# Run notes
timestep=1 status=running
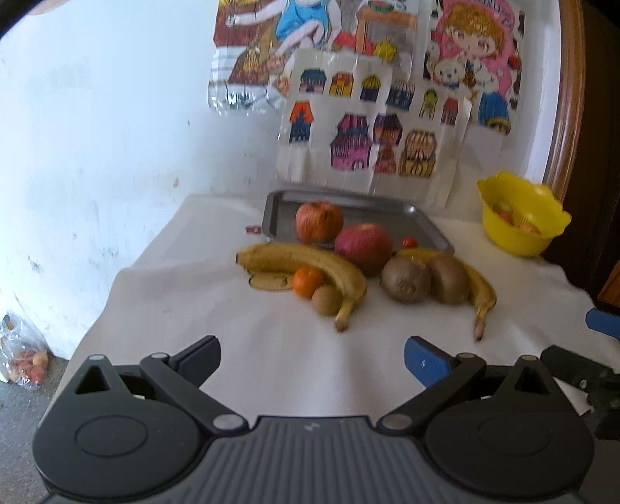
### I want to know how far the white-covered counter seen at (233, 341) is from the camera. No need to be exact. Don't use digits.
twenty-four centimetres

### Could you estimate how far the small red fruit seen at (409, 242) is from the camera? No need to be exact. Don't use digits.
forty-two centimetres

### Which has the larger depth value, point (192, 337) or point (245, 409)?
point (192, 337)

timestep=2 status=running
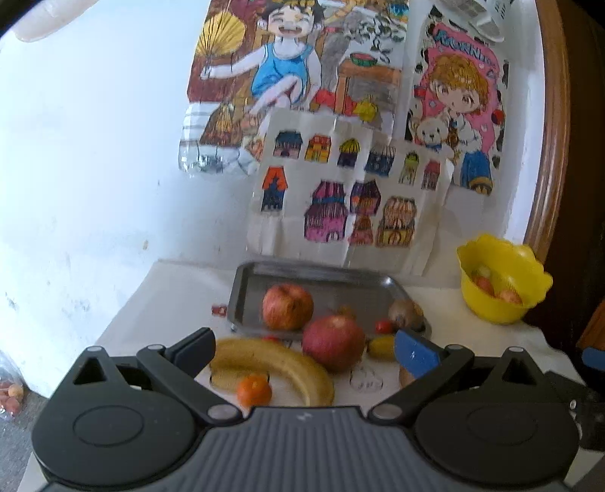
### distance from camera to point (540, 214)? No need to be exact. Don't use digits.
forty-five centimetres

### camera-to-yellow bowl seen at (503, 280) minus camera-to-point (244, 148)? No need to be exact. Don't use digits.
nine centimetres

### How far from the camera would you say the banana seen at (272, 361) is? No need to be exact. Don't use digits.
twenty-seven centimetres

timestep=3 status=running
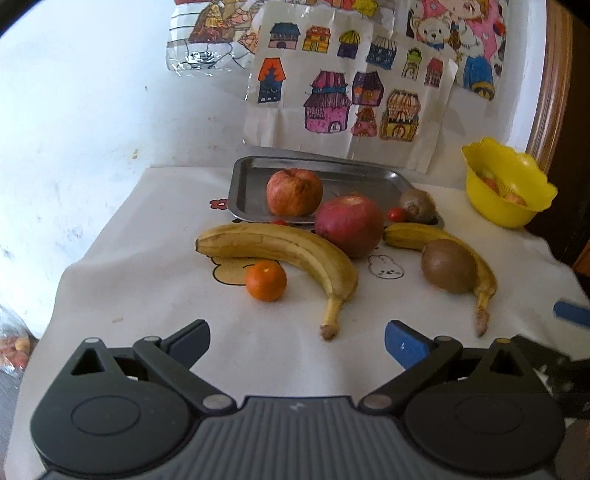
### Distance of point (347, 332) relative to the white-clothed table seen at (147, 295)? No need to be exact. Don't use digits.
seventeen centimetres

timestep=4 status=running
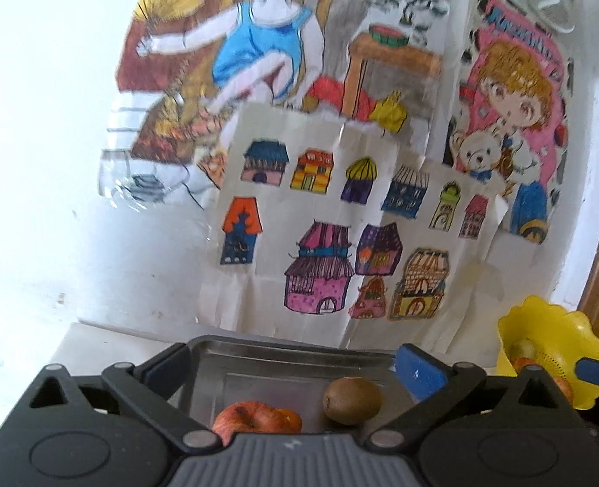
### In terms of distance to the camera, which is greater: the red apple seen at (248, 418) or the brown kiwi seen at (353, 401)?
the brown kiwi

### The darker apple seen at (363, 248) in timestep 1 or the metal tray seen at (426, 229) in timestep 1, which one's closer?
the darker apple

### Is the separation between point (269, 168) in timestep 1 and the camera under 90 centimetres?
yes

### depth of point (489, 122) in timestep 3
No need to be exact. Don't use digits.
forty-five centimetres

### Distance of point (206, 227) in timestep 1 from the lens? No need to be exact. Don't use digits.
forty-two centimetres

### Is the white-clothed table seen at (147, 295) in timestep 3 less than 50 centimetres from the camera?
yes

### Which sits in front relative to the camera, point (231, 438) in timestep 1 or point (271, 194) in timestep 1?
point (231, 438) in timestep 1

